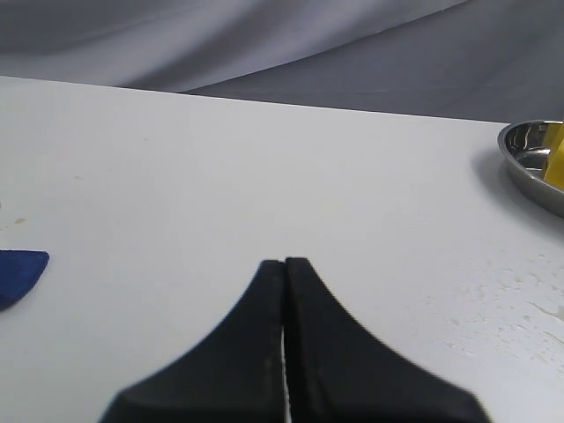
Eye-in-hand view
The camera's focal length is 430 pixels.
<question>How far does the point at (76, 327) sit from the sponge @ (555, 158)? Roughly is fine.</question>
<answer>50 centimetres</answer>
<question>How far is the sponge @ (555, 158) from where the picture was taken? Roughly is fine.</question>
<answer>48 centimetres</answer>
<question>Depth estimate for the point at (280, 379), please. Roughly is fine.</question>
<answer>6 centimetres</answer>
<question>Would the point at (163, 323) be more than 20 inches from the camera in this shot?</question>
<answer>no</answer>
